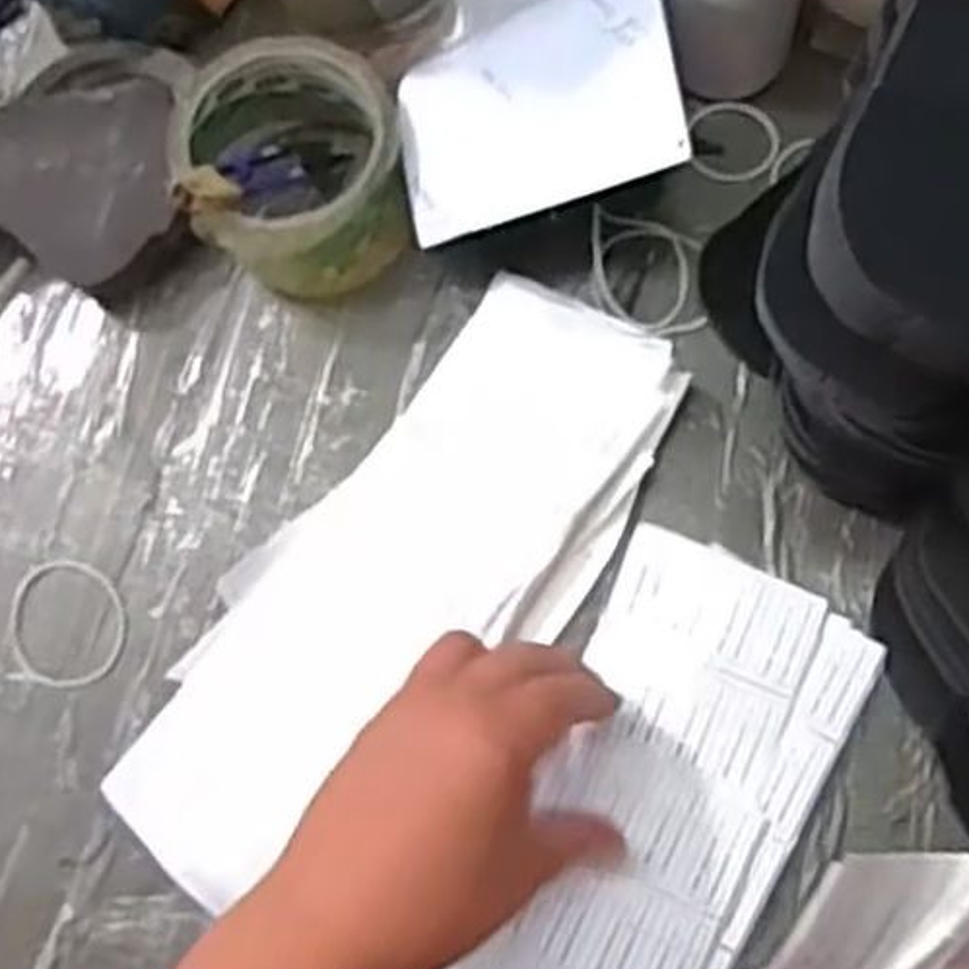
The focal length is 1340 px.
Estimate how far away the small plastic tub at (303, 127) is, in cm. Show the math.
Edge pixels: (289, 35), (289, 301)
Actual span ≈ 11.3 cm
Span in pixels = 301 - 35 = 266 px
Depth = focal length × actual span / span in pixels = 1340 × 11.3 / 266 = 56.9 cm
